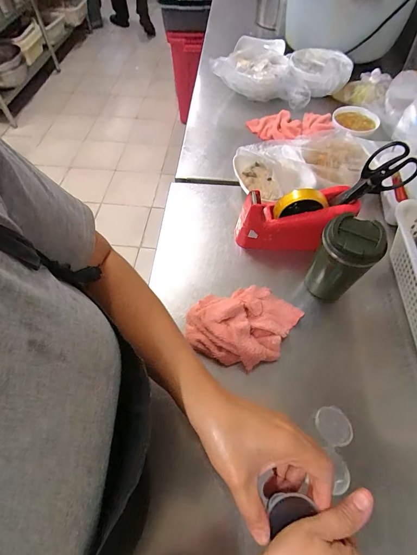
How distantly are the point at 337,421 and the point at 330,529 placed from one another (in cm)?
18.9

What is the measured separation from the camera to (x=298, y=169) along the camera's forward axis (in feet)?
1.986

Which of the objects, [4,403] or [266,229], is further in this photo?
[266,229]

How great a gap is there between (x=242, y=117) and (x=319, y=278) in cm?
60.2

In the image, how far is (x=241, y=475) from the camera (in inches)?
10.09

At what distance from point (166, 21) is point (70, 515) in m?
2.339

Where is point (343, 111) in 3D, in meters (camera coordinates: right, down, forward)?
(0.336, -0.413, 0.756)

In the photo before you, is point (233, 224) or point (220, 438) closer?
point (220, 438)

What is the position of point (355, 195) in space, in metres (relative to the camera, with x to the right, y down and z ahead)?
(0.243, -0.135, 0.503)

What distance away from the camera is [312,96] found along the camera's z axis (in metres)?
0.851

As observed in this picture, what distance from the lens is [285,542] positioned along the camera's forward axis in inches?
9.64

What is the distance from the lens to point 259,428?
270 mm

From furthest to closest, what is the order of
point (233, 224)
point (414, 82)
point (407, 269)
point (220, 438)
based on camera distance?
point (414, 82) > point (233, 224) > point (407, 269) > point (220, 438)

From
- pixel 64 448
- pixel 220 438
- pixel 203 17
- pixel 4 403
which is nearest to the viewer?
pixel 4 403

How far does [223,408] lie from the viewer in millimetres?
280

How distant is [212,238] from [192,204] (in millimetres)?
111

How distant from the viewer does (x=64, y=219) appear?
0.901 feet

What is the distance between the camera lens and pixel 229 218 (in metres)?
0.627

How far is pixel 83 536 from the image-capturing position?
178 millimetres

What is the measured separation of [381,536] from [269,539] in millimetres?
492

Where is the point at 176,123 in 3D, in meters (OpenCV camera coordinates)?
(-0.262, -1.274, 2.505)

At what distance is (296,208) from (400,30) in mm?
775

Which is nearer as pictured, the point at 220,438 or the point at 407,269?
the point at 220,438
